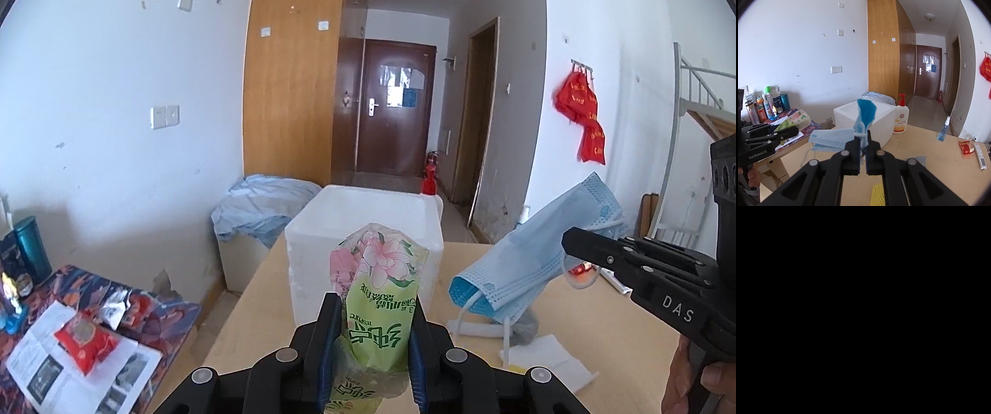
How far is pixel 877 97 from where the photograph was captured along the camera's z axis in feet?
5.59

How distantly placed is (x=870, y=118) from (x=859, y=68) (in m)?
1.63

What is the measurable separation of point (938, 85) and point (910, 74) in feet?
5.66

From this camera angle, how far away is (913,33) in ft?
7.91

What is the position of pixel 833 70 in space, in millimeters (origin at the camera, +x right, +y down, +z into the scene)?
(-387, -416, 1213)

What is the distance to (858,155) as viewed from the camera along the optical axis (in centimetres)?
8.0

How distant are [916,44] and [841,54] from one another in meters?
3.36

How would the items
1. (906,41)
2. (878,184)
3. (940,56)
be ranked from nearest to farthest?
1. (878,184)
2. (906,41)
3. (940,56)

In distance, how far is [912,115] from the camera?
2.24 m

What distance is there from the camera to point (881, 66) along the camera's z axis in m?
1.68

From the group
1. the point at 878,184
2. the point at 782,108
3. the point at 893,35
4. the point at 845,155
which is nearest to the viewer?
the point at 845,155

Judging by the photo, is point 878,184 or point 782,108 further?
point 782,108

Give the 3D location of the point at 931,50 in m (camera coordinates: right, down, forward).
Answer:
(2.507, -1.972, 2.840)

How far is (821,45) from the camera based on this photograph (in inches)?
38.32

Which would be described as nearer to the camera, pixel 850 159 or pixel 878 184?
pixel 850 159

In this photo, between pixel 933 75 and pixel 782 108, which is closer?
pixel 782 108

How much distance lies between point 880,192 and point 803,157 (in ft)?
1.03

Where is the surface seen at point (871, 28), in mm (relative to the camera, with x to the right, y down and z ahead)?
(142, -1359, 1515)

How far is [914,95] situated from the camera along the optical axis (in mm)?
3763

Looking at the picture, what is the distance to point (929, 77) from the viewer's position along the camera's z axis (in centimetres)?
322.9

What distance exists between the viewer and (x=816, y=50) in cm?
93.9

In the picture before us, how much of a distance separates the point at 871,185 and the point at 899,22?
2.00 meters

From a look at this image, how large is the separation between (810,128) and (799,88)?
0.60 meters
